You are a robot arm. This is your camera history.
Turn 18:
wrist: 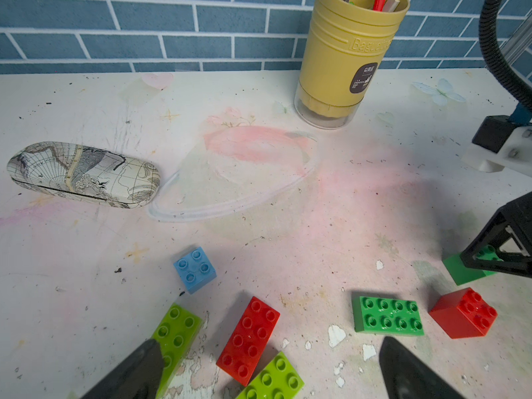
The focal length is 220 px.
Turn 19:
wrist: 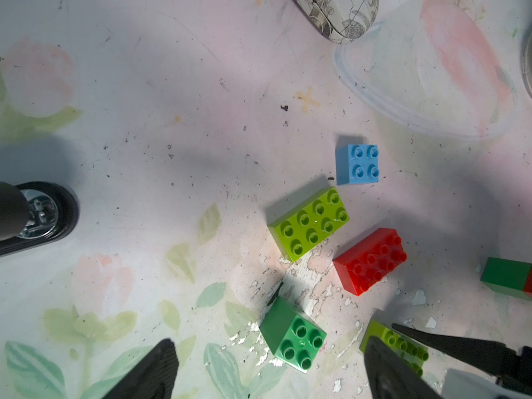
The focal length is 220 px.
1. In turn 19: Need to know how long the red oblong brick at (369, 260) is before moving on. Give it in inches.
roughly 2.7 inches
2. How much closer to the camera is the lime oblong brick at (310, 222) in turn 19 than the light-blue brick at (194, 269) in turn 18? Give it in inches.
1.8 inches
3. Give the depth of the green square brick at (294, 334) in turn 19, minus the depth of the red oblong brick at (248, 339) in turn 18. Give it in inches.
-1.8 inches
